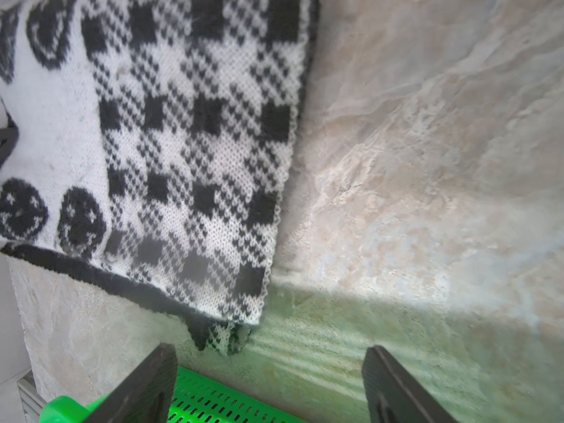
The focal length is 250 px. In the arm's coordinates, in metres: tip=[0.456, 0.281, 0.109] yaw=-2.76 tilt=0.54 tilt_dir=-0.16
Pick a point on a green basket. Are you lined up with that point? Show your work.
Green basket: pixel (206, 401)
Spot straight below the gripper: (333, 260)
Error right in the picture ≈ -0.097 m
Error up in the picture ≈ -0.132 m
Picture right, in the arm's axes = (cos(yaw), sin(yaw)) = (cos(-2.76), sin(-2.76)) = (-0.928, -0.372)
Picture up, in the arm's axes = (-sin(yaw), cos(yaw)) = (0.372, -0.928)
Move = error right · picture right + error up · picture up = -0.097 · (-0.928, -0.372) + (-0.132) · (0.372, -0.928) = (0.041, 0.159) m
Target = tip + move = (0.456, 0.281) + (0.041, 0.159) = (0.497, 0.440) m
Distance to move = √(0.041² + 0.159²) = 0.164 m
Lined up (within 0.02 m)? 0.164 ≥ 0.02, so no
